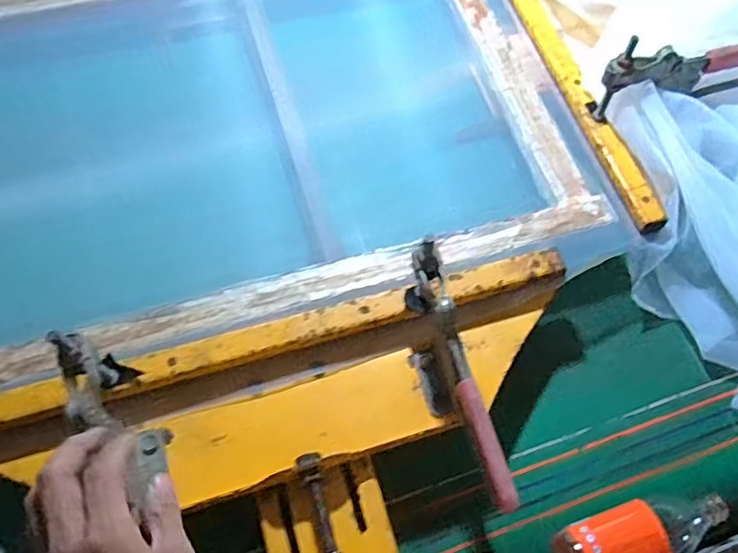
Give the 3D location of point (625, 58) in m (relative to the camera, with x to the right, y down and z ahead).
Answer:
(0.263, -0.221, 0.608)

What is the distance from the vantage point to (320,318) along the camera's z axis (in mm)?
582

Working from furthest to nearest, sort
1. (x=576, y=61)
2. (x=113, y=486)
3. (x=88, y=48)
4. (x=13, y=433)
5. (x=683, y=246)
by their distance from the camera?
(x=88, y=48) → (x=576, y=61) → (x=683, y=246) → (x=13, y=433) → (x=113, y=486)

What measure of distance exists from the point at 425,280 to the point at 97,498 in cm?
29.0

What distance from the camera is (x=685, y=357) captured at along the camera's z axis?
0.635 meters

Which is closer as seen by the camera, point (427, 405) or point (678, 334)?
point (427, 405)

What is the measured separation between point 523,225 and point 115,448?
43.9cm

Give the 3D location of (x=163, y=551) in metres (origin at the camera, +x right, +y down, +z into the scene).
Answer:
(-0.123, 0.168, 0.368)

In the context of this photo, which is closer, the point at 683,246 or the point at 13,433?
the point at 13,433

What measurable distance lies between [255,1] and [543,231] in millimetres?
496

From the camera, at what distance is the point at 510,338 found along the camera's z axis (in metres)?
0.593

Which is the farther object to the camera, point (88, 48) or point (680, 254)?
point (88, 48)

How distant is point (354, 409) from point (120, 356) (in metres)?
0.217

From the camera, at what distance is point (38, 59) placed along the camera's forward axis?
83.2 centimetres

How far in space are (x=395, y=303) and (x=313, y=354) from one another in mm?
94

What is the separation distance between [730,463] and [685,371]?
4.48 inches

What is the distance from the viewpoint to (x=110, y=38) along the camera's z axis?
0.853m

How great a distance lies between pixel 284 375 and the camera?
23.11 inches

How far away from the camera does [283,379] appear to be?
0.587 metres

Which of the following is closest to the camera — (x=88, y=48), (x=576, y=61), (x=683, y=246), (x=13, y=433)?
(x=13, y=433)

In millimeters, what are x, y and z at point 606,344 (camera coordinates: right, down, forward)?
(269, 78, 650)

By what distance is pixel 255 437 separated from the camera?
1.873 ft

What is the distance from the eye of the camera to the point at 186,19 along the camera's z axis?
0.859 metres
